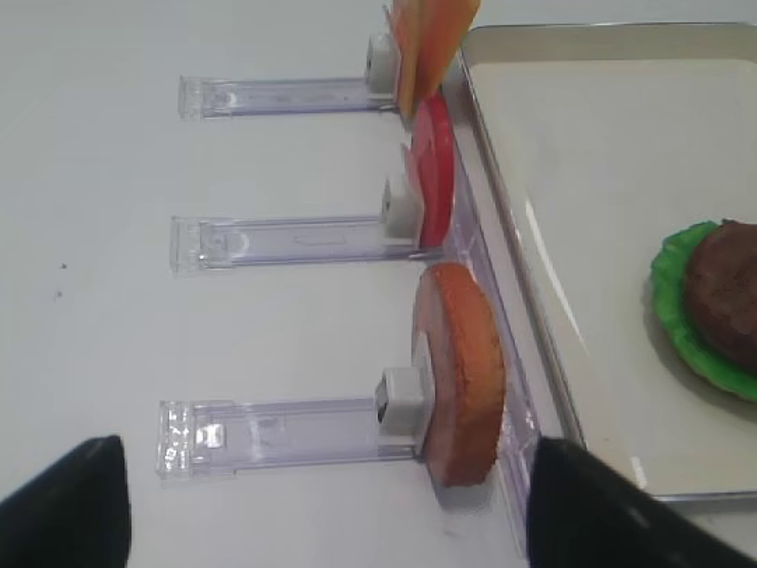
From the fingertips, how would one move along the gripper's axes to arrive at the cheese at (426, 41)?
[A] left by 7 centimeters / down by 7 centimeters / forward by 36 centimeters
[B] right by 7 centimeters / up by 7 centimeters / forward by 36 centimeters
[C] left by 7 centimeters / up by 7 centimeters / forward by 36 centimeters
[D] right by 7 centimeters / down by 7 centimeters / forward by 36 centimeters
[B] right by 7 centimeters / up by 7 centimeters / forward by 36 centimeters
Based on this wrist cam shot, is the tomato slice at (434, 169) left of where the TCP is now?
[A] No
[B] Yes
[A] No
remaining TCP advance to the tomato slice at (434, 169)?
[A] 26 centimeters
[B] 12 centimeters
[A] 26 centimeters
